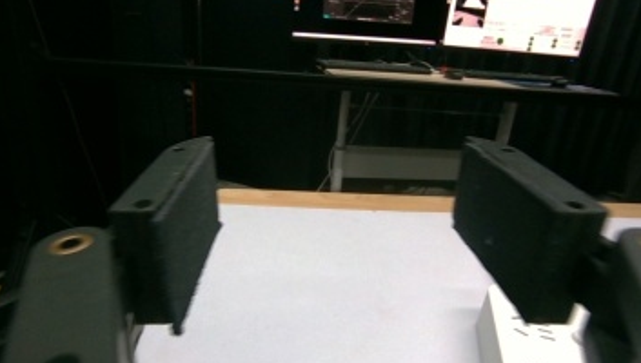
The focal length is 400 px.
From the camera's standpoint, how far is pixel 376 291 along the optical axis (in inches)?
12.44

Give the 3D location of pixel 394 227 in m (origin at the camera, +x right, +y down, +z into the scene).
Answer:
(0.080, 0.050, 0.430)

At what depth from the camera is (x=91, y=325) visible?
0.171ft

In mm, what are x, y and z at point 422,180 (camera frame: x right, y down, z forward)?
(518, -4, 2035)

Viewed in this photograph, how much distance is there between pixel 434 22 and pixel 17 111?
153.9 centimetres

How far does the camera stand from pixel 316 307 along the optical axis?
0.290 meters

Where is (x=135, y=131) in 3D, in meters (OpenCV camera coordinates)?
(-0.645, -0.174, 1.350)

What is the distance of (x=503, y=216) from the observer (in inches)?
3.51

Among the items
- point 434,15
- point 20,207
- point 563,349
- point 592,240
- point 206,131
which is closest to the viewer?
point 592,240

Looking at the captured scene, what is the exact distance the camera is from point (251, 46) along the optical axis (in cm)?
184.8

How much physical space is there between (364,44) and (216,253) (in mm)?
1524

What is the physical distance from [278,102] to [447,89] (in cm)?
94.1

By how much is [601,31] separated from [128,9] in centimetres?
254.9

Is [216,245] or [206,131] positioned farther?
[206,131]

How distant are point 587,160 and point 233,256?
2839 mm

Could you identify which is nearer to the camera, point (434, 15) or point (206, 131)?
point (434, 15)

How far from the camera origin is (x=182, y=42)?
1.372m

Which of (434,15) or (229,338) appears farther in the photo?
(434,15)

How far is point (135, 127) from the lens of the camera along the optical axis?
1.346 metres

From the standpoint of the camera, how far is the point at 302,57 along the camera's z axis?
179.9 centimetres

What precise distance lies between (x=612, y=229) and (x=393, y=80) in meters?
0.846

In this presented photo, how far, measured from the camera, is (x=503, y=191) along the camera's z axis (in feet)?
0.292

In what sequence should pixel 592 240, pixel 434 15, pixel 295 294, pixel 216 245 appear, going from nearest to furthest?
1. pixel 592 240
2. pixel 295 294
3. pixel 216 245
4. pixel 434 15
